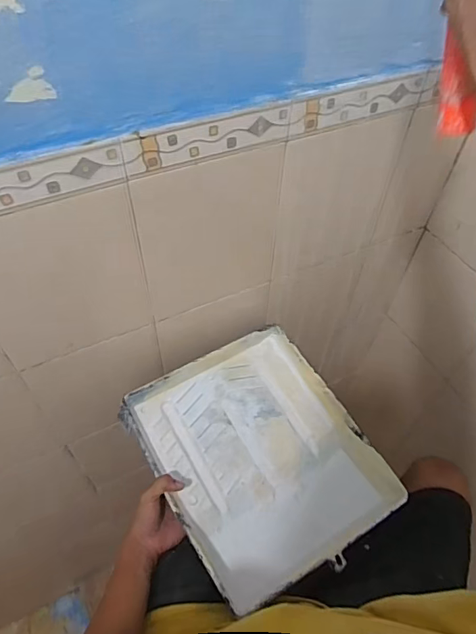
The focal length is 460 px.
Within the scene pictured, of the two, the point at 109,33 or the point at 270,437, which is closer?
the point at 109,33

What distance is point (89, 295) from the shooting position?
61.8 cm

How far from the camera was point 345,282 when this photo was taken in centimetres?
85.1

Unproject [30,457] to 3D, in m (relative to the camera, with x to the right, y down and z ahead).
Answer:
(-0.373, 0.253, 0.817)

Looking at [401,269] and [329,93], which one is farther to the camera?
[401,269]

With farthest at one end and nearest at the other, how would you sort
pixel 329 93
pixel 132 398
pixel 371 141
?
pixel 132 398
pixel 371 141
pixel 329 93

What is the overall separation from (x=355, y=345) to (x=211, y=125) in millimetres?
690

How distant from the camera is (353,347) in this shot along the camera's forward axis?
41.27 inches

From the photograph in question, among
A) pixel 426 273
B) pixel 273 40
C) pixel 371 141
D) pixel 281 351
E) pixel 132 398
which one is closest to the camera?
pixel 273 40

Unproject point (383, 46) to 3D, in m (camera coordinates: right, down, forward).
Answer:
(0.166, -0.309, 0.522)

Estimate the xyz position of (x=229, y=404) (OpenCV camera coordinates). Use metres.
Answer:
(-0.014, 0.140, 0.729)

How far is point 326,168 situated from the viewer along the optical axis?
61.3cm

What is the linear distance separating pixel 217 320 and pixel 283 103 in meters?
0.358

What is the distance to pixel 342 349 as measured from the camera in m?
1.060

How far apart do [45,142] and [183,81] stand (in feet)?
0.469

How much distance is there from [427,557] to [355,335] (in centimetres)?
49.2

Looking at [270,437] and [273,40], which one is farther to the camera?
[270,437]

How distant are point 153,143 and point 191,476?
452mm

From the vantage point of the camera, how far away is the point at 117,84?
1.360ft

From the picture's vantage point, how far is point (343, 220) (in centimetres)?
71.0

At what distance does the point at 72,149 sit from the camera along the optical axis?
0.438 meters

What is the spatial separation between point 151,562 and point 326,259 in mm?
519

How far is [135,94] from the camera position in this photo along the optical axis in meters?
0.429
